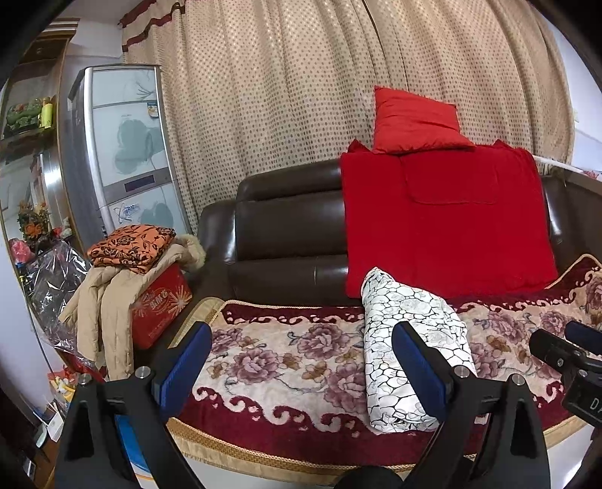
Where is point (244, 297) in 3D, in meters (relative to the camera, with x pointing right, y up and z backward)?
(-0.211, -0.144, -0.850)

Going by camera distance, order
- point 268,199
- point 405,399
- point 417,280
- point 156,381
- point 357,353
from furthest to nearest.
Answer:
point 268,199, point 417,280, point 357,353, point 405,399, point 156,381

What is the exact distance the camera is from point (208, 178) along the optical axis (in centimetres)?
108.0

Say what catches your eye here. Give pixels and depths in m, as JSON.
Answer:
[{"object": "folded orange patterned cloth", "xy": [132, 246], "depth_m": 0.534}, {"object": "red box", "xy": [158, 305], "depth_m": 0.600}, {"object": "tall pale appliance", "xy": [124, 143], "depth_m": 0.729}, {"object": "beige coat", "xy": [109, 301], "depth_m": 0.440}, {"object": "dotted beige curtain", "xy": [301, 94], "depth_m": 0.807}]

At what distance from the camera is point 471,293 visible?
22.71 inches

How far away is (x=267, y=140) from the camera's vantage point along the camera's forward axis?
94.4 cm

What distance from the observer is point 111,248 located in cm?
50.0

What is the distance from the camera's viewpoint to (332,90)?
2.625ft

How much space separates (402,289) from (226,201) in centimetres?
87.3

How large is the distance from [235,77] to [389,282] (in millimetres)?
1066

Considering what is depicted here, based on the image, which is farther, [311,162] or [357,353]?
[311,162]

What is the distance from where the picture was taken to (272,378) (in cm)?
47.6

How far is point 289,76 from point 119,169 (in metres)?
0.85

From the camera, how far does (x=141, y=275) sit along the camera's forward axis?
0.52 meters

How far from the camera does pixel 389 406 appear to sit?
0.28 meters

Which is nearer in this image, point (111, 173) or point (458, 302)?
point (458, 302)

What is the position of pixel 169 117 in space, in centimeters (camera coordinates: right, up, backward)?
(-70.4, 76.3, -92.2)

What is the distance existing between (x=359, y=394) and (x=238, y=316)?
0.48 meters
